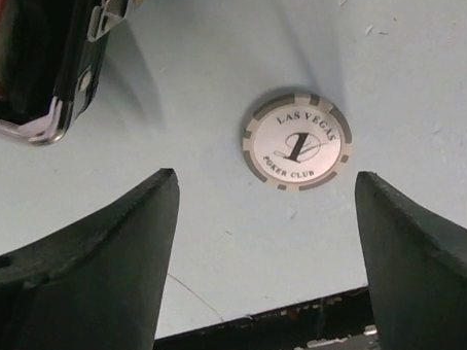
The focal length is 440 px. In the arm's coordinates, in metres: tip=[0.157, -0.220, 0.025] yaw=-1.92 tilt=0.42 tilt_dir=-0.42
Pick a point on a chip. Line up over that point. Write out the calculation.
Chip: at (297, 132)
Going straight down, the gripper lands at: (261, 152)
Offset right in the picture ~ 0.014 m
Offset up in the picture ~ 0.008 m
Picture right, in the arm's axes = (cos(yaw), sin(yaw)) = (cos(-1.92), sin(-1.92)) = (-0.342, -0.940)
Picture up, in the arm's axes = (-sin(yaw), cos(yaw)) = (0.940, -0.342)
Move = offset right * picture right + offset up * picture up = 0.014 * (-0.342, -0.940) + 0.008 * (0.940, -0.342) = (0.003, -0.016) m
Target = tip + move = (0.157, -0.220) + (0.003, -0.016) = (0.160, -0.236) m
Length of the move = sqrt(0.003**2 + (-0.016)**2) = 0.016 m
Lined up already (within 0.02 m)? 0.016 < 0.02, so yes
